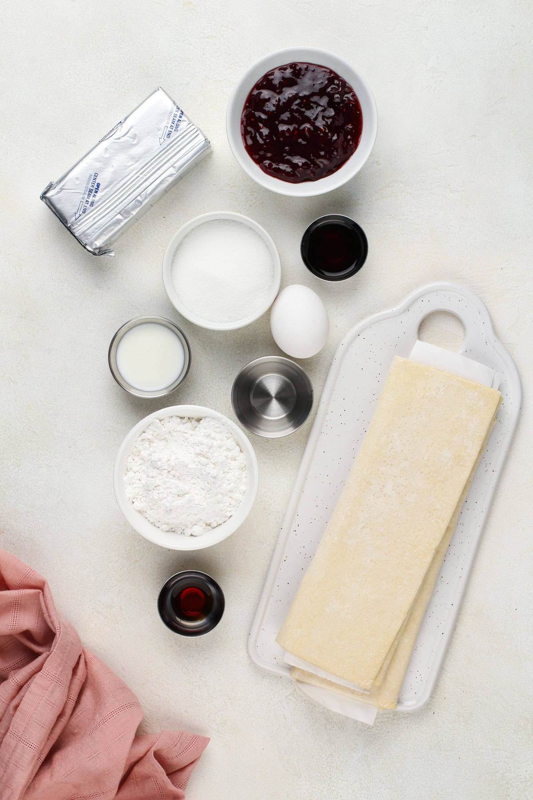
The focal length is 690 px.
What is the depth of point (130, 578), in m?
0.574
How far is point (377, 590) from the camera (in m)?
0.525
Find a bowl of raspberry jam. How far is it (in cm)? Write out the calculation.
Pixel: (301, 122)
Edges: (228, 134), (376, 111)
Apparent span = √((376 − 228)² + (134 − 111)²) = 150 px
True span ≈ 11.1 cm
Depth = focal length × true span / apparent span = 690 × 11.1 / 150 = 51.1 cm
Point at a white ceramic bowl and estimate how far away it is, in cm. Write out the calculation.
Pixel: (322, 62)
Edges: (228, 103), (375, 137)
Apparent span = √((375 − 228)² + (137 − 103)²) = 151 px
True span ≈ 11.1 cm
Depth = focal length × true span / apparent span = 690 × 11.1 / 151 = 50.7 cm
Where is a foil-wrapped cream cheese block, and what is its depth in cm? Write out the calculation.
Pixel: (127, 172)
Edges: (68, 228), (184, 116)
Apparent span = √((184 − 68)² + (228 − 116)²) = 161 px
True span ≈ 12.4 cm
Depth = focal length × true span / apparent span = 690 × 12.4 / 161 = 53.1 cm
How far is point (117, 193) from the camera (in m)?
0.528
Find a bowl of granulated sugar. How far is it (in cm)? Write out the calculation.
Pixel: (221, 270)
Edges: (189, 221), (253, 321)
Apparent span = √((253 − 189)² + (321 − 221)²) = 119 px
True span ≈ 9.1 cm
Depth = focal length × true span / apparent span = 690 × 9.1 / 119 = 52.8 cm
